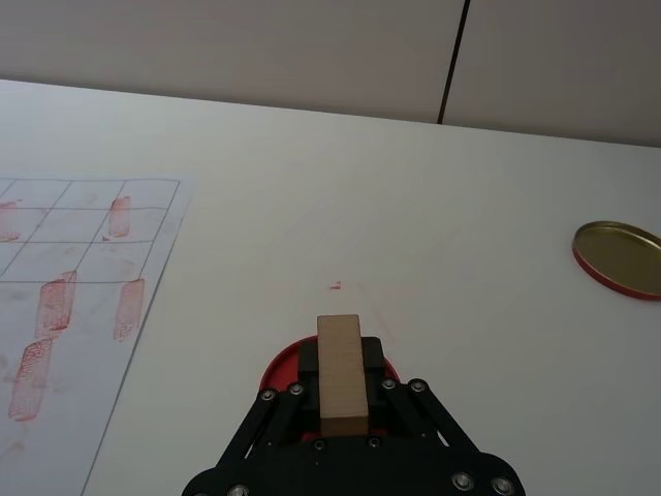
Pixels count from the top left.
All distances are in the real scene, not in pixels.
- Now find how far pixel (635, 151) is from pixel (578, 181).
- About 81 millimetres apart.
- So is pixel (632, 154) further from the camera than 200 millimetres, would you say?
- Yes.
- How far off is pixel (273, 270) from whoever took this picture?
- Close to 256 millimetres.
